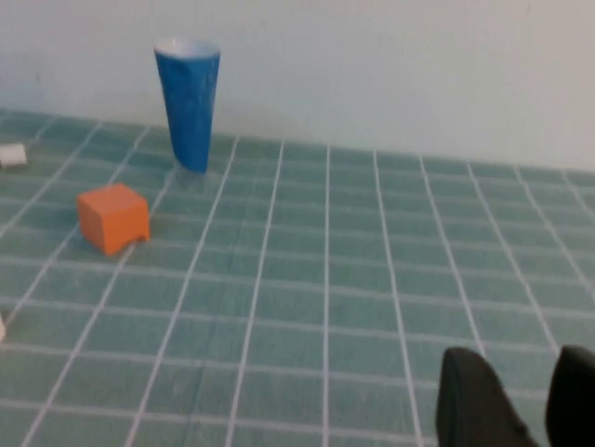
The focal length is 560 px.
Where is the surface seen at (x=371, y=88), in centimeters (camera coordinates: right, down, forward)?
(8.3, -14.4, 57.2)

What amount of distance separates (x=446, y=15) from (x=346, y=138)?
0.154m

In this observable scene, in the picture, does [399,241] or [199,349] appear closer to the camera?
[199,349]

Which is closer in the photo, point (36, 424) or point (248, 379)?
point (36, 424)

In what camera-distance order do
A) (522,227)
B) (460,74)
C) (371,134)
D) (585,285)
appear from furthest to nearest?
(371,134) > (460,74) > (522,227) > (585,285)

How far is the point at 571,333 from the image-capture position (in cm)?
38.6

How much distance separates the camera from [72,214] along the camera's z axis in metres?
0.451

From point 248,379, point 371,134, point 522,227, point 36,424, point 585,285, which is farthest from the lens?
point 371,134

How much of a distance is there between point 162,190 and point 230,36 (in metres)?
0.173

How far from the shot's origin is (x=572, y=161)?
604 millimetres

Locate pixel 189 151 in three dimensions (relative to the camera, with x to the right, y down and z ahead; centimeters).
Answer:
(-8.7, -6.9, 48.8)

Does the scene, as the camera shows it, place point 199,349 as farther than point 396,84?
No

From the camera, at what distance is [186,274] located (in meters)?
0.400

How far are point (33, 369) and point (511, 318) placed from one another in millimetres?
308

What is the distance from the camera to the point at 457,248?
0.463m

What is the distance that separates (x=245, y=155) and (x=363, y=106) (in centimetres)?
13.3

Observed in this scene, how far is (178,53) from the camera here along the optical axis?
442 millimetres

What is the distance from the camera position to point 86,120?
60.6cm

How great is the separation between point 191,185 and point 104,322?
18.7 centimetres

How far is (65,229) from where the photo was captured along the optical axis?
432mm

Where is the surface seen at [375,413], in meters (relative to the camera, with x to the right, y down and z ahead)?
(0.047, 0.101, 0.313)

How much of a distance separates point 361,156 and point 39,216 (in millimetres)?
317

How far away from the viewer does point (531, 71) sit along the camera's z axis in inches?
21.63
